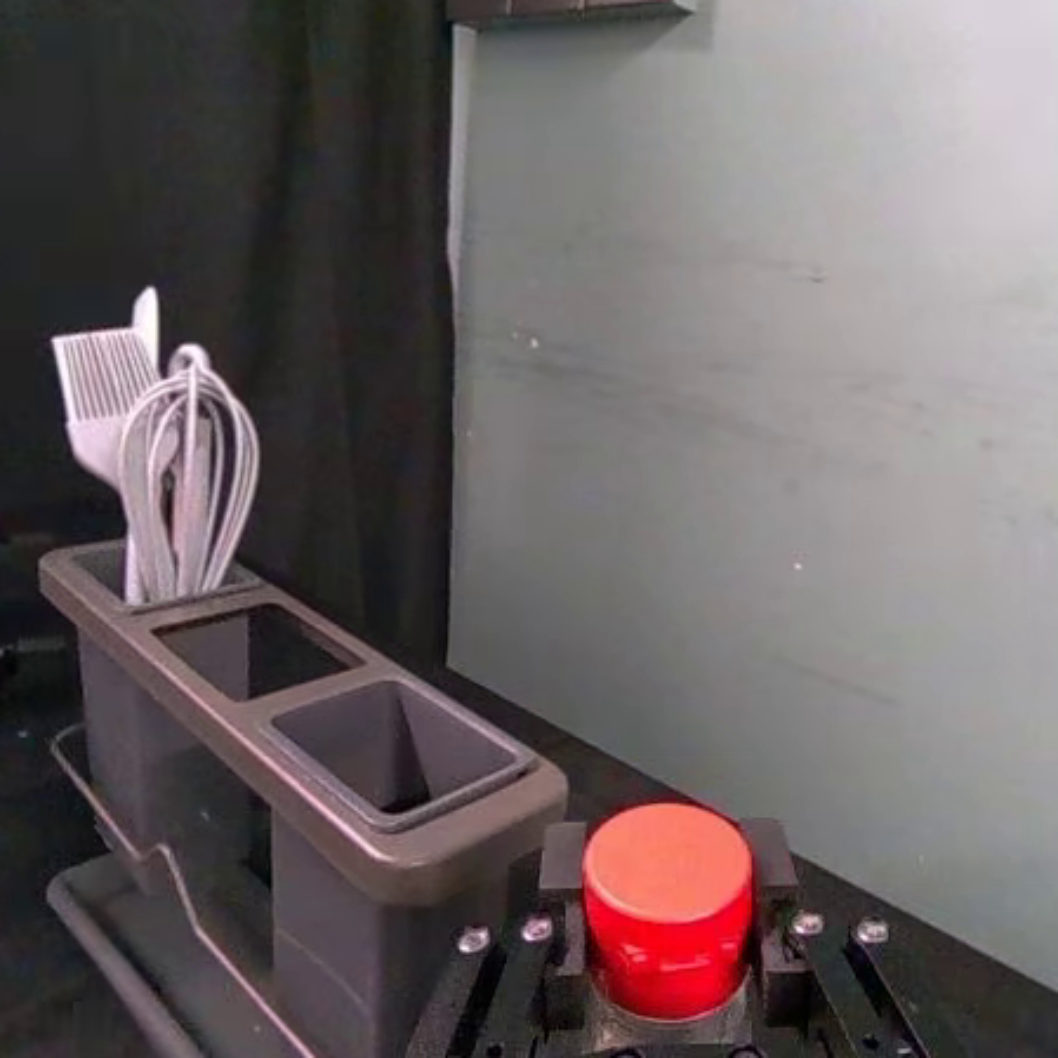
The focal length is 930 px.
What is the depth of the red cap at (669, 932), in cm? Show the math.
Real size ≈ 3.0 cm
Endpoints: (669, 802), (669, 1021)
Size in pixels = 1021 - 802 = 219 px
Distance = focal length · real size / size in pixels = 930 · 3.0 / 219 = 12.7 cm
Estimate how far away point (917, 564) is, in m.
0.733
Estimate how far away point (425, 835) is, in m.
0.221
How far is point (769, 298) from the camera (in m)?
0.771
